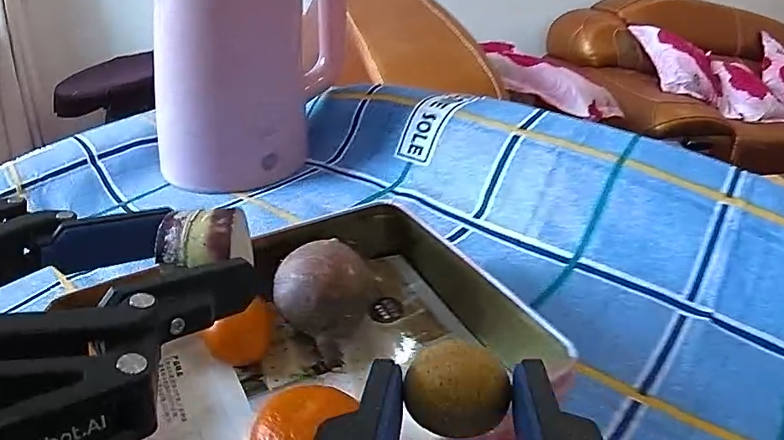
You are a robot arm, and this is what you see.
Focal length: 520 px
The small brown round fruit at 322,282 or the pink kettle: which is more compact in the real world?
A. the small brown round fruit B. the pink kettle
A.
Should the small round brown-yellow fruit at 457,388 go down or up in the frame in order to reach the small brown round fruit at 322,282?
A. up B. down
A.
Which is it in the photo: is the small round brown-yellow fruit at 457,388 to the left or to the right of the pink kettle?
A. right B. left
A.
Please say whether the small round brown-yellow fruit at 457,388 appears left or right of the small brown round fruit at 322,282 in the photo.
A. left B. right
B.
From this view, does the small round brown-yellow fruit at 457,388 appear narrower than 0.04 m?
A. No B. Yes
B.
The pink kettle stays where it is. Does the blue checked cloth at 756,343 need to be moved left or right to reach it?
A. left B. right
A.
